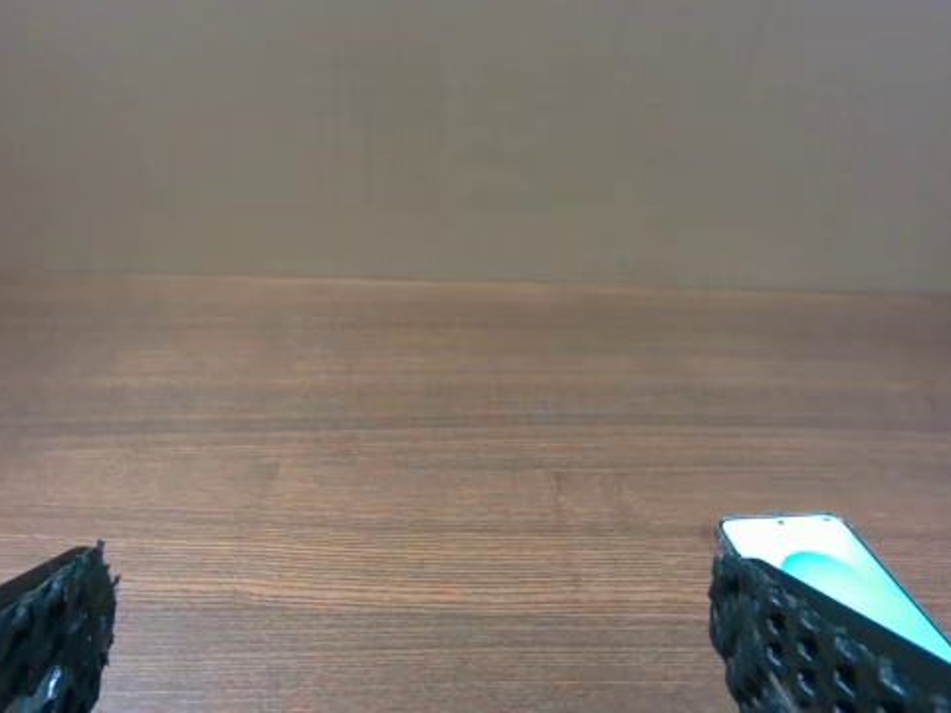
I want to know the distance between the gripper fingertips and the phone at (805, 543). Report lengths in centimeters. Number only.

31

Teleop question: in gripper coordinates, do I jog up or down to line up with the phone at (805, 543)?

down

